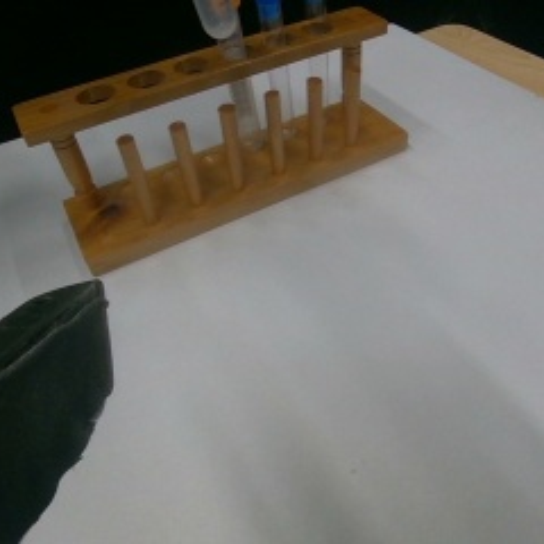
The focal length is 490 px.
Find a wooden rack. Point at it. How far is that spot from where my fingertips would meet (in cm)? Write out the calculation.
Where the fingertips would meet: pixel (337, 300), depth: about 11.2 cm
Wooden rack: pixel (143, 211), depth: about 30.2 cm
Ahead = object depth - fingertip depth = 30.2 - 11.2 = 19.0 cm
Right of the fingertips: about -10.3 cm
Down from the fingertips: about -4.3 cm
Total distance = sqrt(ahead^2 + right^2 + down^2) = sqrt(19.0^2 + (-10.3)^2 + (-4.3)^2) = 22.0 cm
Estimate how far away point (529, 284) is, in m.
0.277
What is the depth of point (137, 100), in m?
0.278
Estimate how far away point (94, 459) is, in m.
0.223
